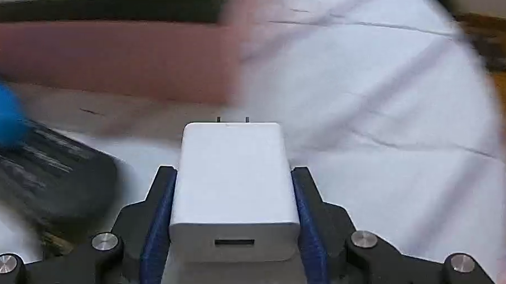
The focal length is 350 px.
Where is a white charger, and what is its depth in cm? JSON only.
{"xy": [233, 197], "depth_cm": 9.8}
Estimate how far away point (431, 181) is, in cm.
12.3
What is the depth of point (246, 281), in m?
0.10
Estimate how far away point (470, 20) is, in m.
1.36
